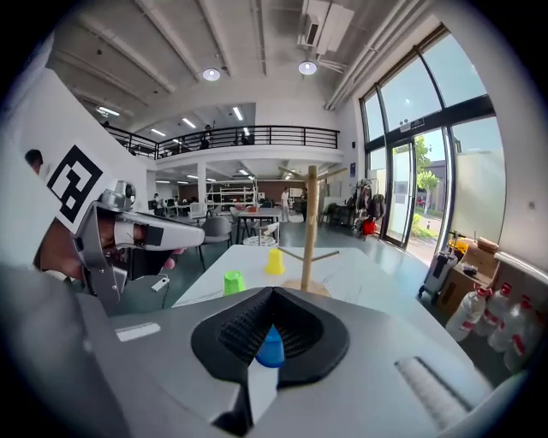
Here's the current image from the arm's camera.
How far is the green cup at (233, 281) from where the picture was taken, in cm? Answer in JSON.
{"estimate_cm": 30.3}
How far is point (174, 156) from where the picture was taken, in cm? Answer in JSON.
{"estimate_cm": 428.4}
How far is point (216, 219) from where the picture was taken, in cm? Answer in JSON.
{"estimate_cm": 158.6}
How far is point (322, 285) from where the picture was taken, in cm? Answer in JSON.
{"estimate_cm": 37.4}
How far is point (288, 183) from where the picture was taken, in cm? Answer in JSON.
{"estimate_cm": 700.5}
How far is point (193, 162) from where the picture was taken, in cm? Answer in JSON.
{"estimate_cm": 441.1}
